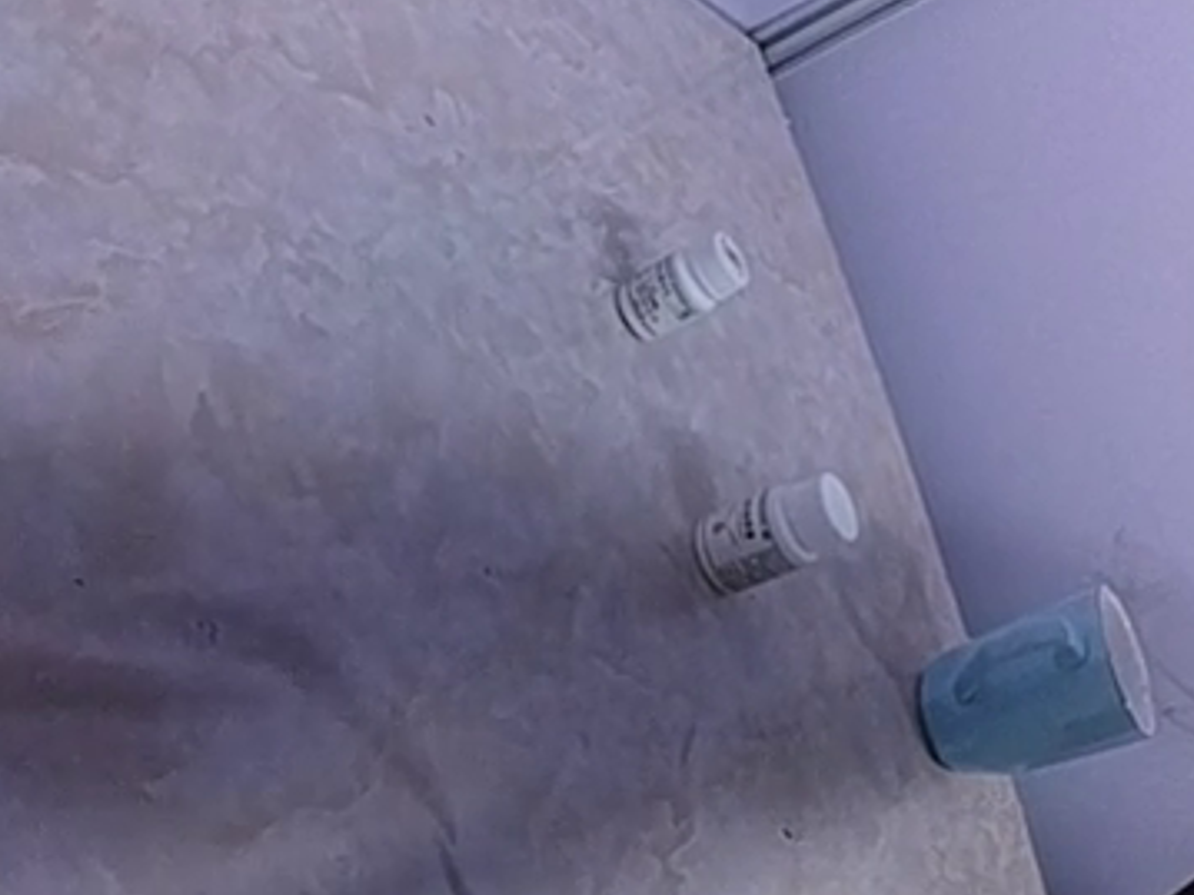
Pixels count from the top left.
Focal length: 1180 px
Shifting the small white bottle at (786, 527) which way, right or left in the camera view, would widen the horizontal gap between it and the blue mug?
left

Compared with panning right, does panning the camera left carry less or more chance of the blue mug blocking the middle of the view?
less

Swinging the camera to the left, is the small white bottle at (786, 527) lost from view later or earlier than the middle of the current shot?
earlier

